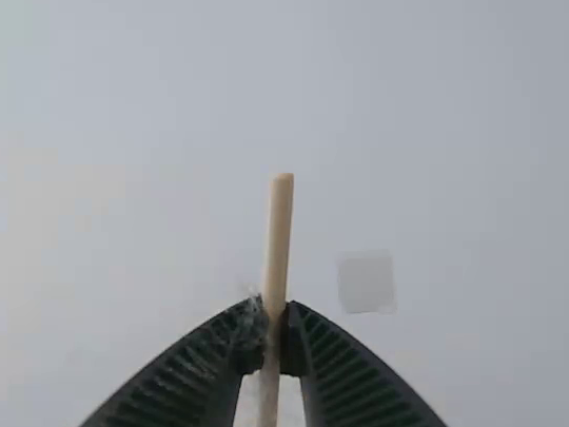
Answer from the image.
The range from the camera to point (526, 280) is 41 cm.
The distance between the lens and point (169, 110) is 42 cm.
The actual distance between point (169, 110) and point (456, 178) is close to 26 cm.
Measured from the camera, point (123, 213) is 41 cm away.
